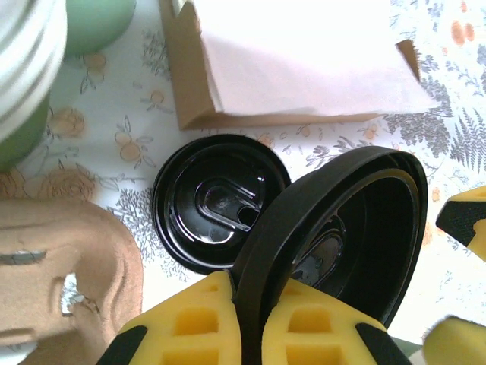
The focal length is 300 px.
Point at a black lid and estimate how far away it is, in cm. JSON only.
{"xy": [215, 186], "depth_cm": 19.5}
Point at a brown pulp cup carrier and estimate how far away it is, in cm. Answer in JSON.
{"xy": [55, 239], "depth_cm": 13.7}
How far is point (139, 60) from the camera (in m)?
0.198
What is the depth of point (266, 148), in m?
0.188
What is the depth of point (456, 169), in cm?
40.1
